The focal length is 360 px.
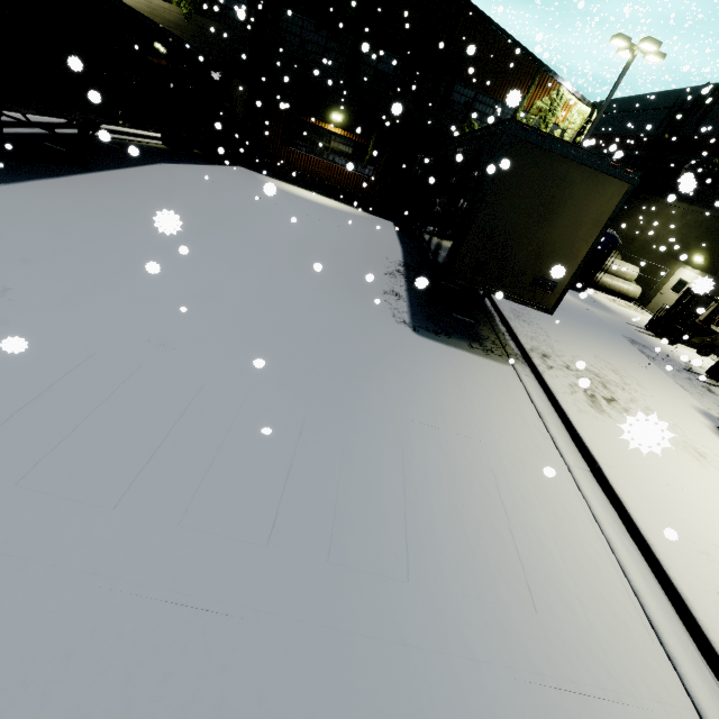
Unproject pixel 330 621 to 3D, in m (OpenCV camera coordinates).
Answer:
(-0.24, 2.21, 3.03)

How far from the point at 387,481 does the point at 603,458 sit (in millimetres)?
3937

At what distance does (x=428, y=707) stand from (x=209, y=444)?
10.2 ft

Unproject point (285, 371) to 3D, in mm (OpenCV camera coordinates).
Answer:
(-1136, 182, 5551)

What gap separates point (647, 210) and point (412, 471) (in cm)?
2627

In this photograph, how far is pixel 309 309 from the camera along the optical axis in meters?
7.46

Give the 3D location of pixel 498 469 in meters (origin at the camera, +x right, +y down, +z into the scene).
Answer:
(2.04, 1.61, 5.29)

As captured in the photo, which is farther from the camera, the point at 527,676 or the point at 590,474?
the point at 590,474

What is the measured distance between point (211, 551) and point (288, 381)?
2.60 meters

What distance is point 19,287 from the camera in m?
5.16

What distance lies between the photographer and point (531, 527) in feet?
15.0

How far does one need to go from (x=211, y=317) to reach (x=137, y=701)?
4.91 meters

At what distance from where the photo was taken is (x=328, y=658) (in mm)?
2811

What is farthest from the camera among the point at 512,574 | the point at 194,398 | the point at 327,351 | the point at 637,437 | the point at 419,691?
the point at 327,351

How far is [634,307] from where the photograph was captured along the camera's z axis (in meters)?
19.4

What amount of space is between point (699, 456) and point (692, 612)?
4.46m

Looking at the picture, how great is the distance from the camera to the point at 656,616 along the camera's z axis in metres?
4.00

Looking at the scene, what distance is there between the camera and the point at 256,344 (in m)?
5.88

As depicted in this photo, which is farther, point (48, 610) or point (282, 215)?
point (282, 215)

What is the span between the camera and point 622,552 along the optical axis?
4621mm

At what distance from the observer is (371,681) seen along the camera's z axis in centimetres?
278

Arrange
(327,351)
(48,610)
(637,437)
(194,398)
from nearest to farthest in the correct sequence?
(637,437), (48,610), (194,398), (327,351)

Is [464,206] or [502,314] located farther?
[502,314]
